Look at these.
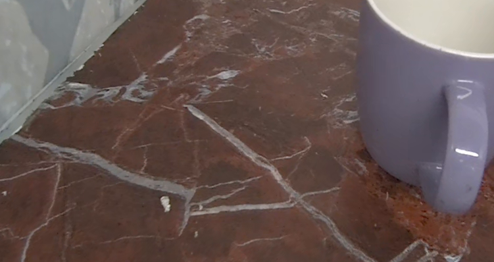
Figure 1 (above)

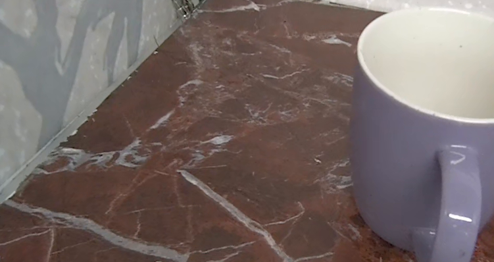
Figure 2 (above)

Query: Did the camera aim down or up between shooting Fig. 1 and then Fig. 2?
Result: up
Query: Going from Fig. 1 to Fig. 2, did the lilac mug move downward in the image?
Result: yes
